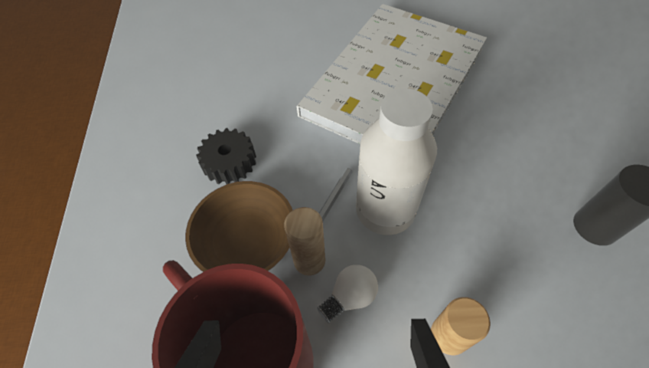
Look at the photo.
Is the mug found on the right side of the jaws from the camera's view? No
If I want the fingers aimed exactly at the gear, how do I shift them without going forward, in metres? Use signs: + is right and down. [-0.081, -0.027]
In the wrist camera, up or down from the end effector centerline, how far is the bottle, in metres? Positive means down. -0.045
